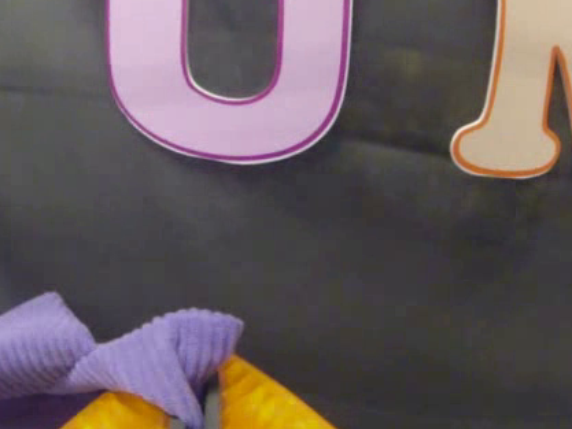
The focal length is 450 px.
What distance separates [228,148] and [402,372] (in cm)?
32.2

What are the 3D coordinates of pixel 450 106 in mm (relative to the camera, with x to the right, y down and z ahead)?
(145, -100, 350)

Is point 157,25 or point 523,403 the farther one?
point 523,403

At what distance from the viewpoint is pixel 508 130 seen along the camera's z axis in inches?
13.55

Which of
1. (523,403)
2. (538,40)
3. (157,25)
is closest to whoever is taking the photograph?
(538,40)

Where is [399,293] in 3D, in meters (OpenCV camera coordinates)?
(0.113, 0.088, 0.414)

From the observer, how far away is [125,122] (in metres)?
0.41

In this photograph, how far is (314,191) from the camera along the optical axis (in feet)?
1.31

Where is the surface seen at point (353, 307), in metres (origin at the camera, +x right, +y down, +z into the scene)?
(0.069, 0.105, 0.426)

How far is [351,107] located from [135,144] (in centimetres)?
21.7

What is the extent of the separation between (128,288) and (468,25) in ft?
1.50

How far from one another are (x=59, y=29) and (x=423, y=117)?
1.246ft

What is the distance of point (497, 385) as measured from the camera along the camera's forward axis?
430 millimetres

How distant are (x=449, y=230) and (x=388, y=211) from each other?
0.06 metres

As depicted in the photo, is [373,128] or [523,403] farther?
[523,403]

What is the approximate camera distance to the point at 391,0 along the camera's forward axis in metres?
0.33

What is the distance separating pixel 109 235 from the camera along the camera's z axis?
451mm

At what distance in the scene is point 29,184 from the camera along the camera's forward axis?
17.66 inches

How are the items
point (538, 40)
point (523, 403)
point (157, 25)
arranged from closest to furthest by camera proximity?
point (538, 40)
point (157, 25)
point (523, 403)

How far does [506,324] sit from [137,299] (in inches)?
15.85

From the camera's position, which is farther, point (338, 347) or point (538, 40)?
point (338, 347)

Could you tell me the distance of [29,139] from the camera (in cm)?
43.0

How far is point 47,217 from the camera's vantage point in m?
0.46
